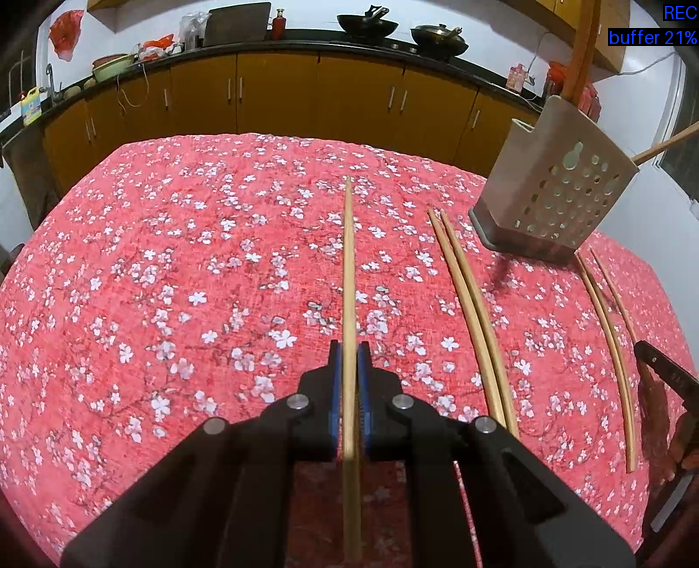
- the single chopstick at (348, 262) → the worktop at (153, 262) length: 0.130 m
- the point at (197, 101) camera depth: 0.922 m
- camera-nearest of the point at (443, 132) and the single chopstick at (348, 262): the single chopstick at (348, 262)
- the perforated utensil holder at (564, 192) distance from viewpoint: 0.154 m
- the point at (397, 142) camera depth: 1.179 m
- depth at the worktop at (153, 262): 0.143 m
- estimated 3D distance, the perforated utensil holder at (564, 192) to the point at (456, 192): 0.120 m
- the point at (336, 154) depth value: 0.264 m
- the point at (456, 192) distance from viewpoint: 0.255 m
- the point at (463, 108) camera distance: 1.002 m
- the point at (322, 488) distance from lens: 0.087 m
